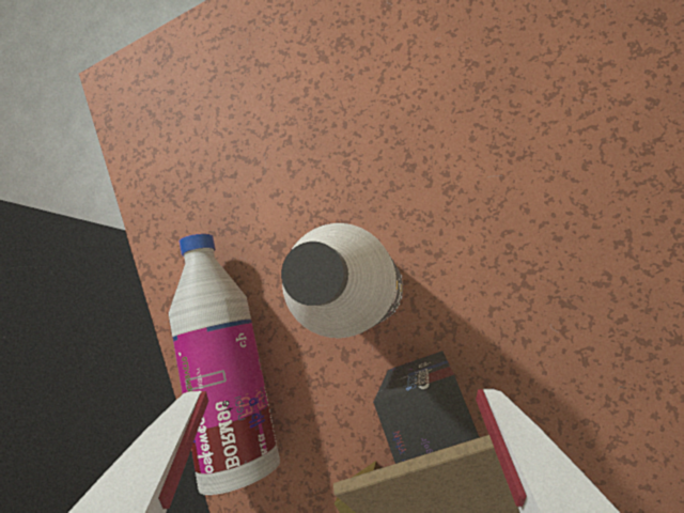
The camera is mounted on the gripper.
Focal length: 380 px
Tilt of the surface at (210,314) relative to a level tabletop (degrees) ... 29
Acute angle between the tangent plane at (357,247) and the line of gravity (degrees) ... 31
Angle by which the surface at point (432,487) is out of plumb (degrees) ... 42
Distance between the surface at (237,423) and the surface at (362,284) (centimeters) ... 17.7
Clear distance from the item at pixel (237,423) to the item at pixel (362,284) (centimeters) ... 6.9
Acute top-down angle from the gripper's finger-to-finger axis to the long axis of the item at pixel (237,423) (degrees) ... 76
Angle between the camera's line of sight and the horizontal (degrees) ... 77
